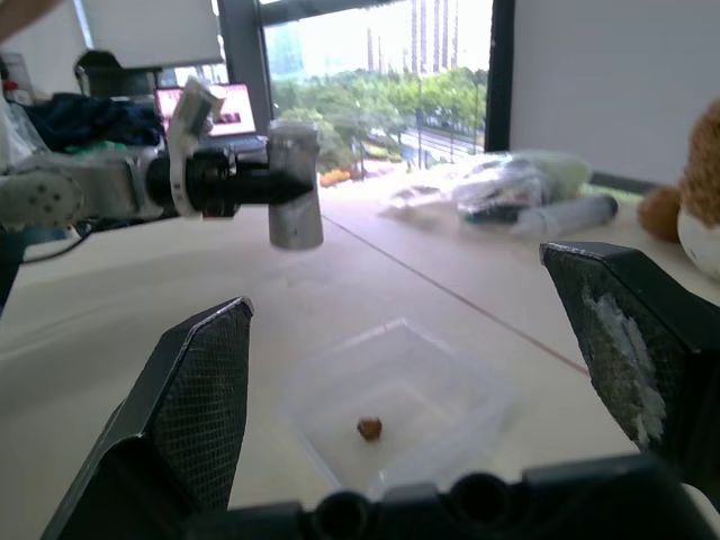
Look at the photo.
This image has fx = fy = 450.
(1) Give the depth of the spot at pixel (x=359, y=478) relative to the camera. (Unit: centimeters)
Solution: 24 cm.
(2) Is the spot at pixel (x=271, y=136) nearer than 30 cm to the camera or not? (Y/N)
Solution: N.
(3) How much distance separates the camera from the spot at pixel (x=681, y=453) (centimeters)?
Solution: 6 cm.
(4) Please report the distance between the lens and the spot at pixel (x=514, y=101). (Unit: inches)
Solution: 32 in.
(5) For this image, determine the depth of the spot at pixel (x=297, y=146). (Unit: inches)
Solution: 14 in.
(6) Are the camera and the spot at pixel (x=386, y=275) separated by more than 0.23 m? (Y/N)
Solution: Y.
